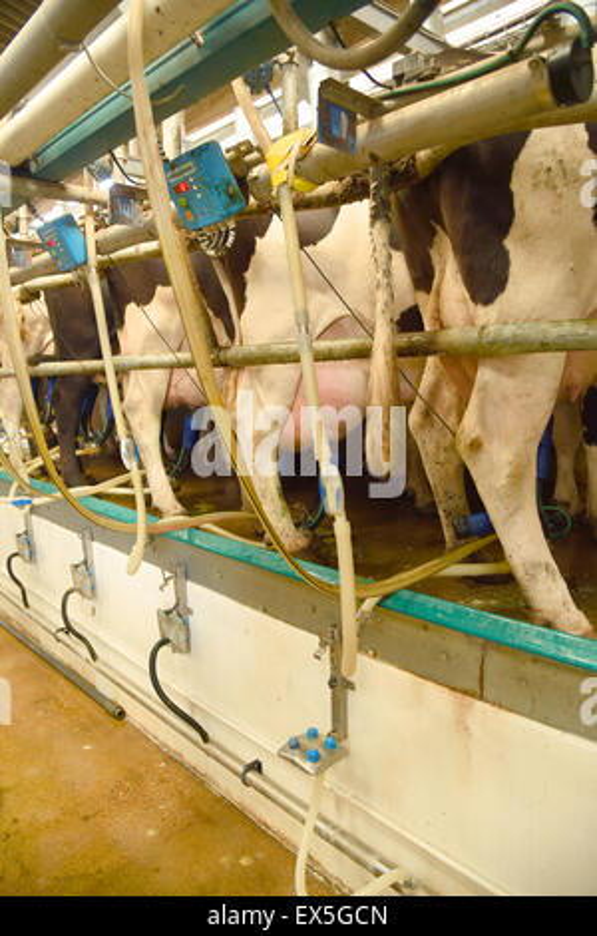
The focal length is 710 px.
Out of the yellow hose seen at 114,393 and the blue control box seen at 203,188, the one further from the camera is the yellow hose.
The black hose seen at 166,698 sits 7 ft from the camera.
